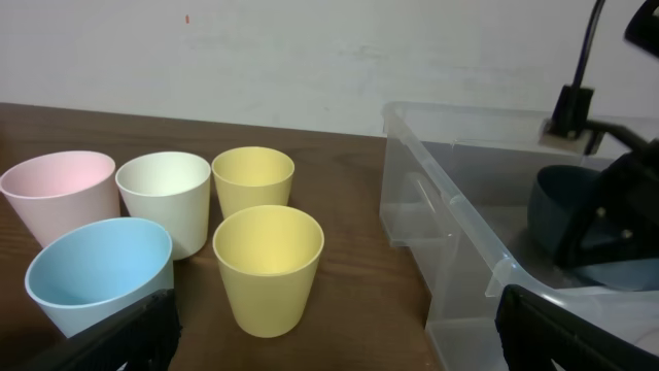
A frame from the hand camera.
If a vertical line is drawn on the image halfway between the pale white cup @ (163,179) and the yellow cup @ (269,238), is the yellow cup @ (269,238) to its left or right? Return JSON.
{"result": "right"}
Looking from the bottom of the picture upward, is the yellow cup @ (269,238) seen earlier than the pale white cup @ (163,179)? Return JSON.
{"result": "yes"}
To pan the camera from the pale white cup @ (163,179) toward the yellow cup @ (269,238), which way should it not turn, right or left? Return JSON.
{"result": "left"}
